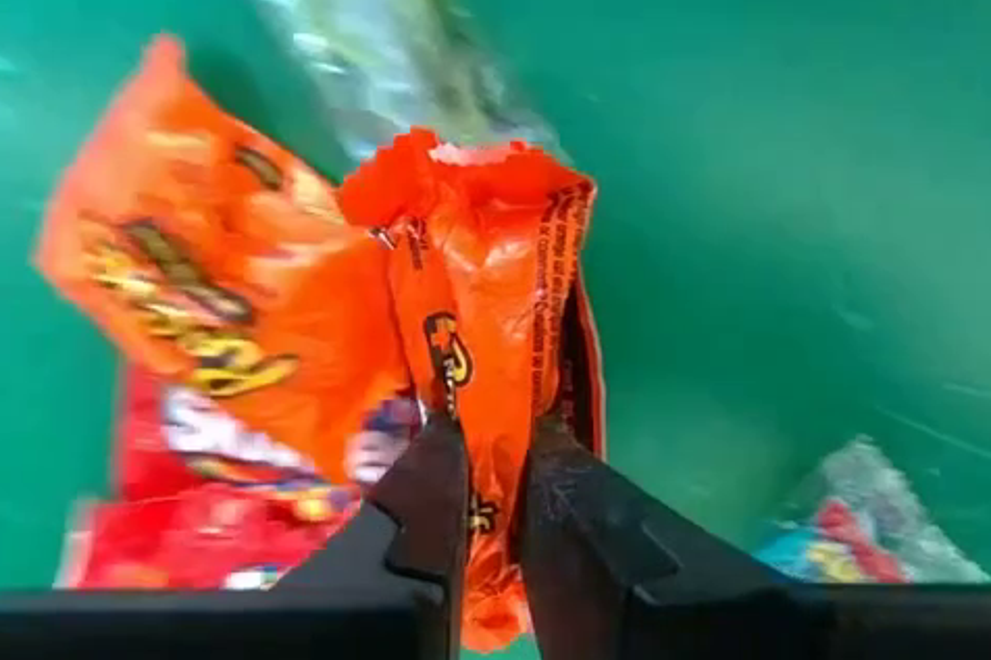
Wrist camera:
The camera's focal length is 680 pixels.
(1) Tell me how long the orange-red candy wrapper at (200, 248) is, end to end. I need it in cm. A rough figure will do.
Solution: Roughly 7 cm at its longest.
